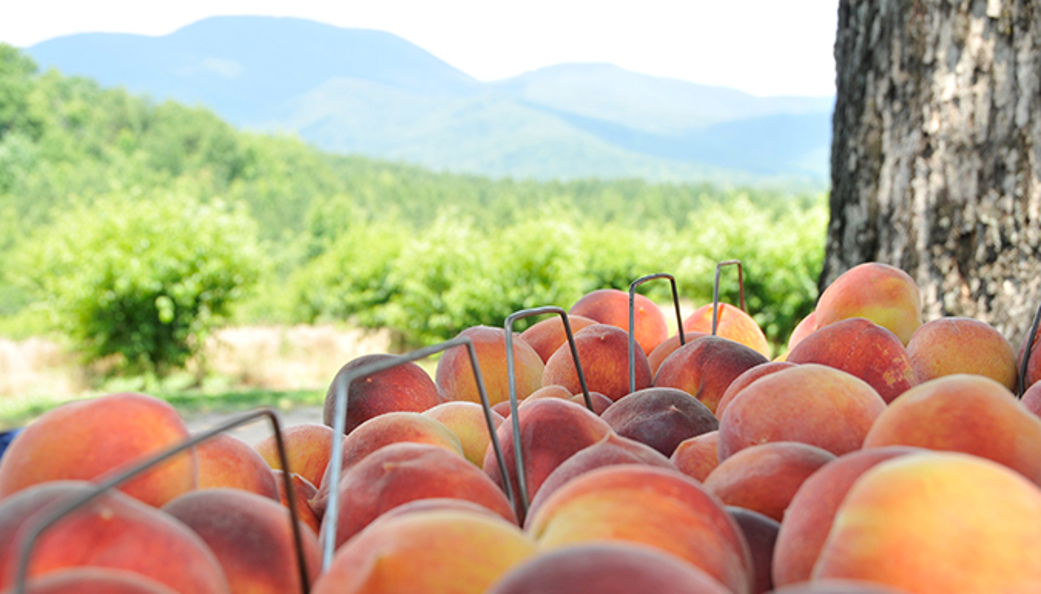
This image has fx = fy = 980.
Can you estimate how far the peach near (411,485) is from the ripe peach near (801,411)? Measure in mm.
Roughly 174 millimetres in a straight line.
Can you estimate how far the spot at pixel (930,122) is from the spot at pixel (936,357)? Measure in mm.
Roughly 197 millimetres in a straight line.
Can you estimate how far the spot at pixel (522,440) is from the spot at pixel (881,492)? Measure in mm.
Roughly 153 millimetres in a straight line.
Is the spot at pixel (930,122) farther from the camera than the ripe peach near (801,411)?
Yes.
